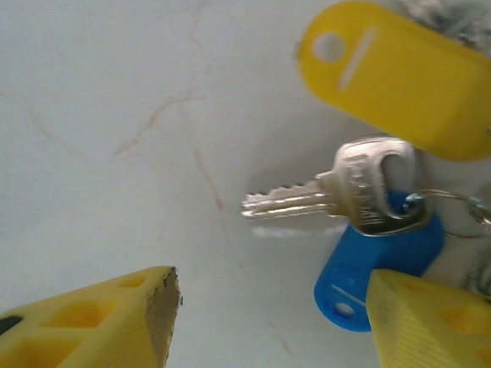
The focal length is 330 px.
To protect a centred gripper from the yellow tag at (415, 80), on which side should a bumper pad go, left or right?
right

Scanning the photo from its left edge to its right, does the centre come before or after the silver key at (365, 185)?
before

